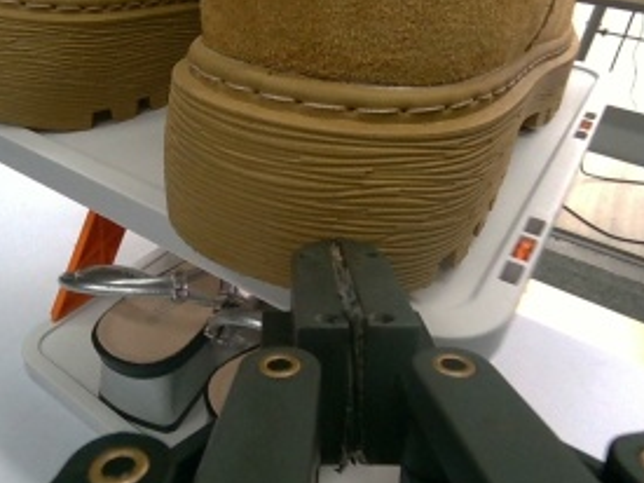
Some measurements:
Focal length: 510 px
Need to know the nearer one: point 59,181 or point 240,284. point 240,284
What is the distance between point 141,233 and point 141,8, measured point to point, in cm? 9.0
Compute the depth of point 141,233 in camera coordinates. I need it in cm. 15.0
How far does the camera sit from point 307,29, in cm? 11.1
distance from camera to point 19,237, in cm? 39.0
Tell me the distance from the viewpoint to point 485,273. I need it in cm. 13.4
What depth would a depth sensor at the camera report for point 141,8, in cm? 18.3
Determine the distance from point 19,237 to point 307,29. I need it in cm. 36.9
